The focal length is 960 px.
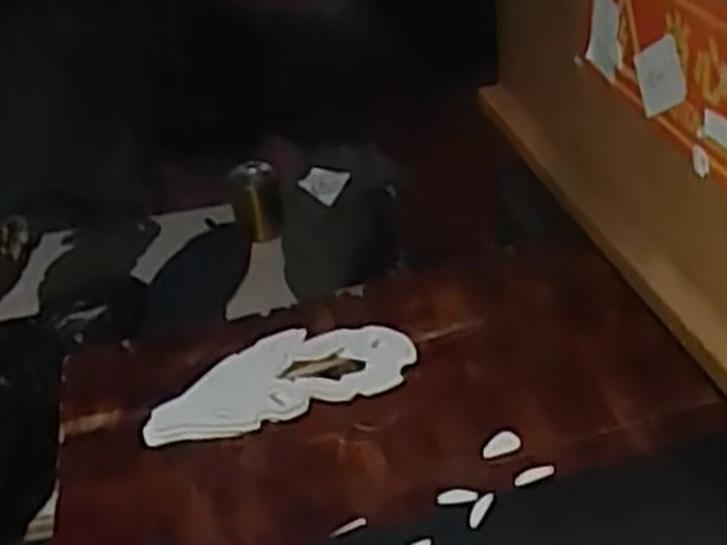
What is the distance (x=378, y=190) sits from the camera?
1179 mm

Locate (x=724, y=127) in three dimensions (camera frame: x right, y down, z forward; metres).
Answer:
(0.243, -0.097, 0.632)

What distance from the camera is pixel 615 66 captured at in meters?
0.75

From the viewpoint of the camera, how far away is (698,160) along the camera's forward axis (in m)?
0.67

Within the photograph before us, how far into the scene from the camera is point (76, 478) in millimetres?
828

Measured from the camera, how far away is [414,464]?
777 millimetres

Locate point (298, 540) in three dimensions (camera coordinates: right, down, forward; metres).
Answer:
(-0.048, 0.201, 0.736)

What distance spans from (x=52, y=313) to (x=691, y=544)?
2.604ft

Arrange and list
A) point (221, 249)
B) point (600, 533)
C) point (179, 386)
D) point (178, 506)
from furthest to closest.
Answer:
point (221, 249), point (179, 386), point (178, 506), point (600, 533)

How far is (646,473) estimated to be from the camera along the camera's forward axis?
72.7cm

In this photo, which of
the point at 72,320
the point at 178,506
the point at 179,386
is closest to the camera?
the point at 178,506

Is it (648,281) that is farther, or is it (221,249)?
(221,249)

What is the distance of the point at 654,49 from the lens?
68.7 cm

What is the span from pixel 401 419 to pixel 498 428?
3.29 inches

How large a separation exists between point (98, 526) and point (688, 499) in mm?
447

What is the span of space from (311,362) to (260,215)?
1.645 ft

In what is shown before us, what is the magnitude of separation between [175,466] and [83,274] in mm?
605

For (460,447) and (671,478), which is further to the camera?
(460,447)

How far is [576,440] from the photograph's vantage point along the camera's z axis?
2.525ft

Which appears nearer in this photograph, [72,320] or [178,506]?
[178,506]

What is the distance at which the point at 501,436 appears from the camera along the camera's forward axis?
2.551 ft

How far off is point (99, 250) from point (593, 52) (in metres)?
0.84

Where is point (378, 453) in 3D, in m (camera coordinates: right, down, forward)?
(0.012, 0.148, 0.793)
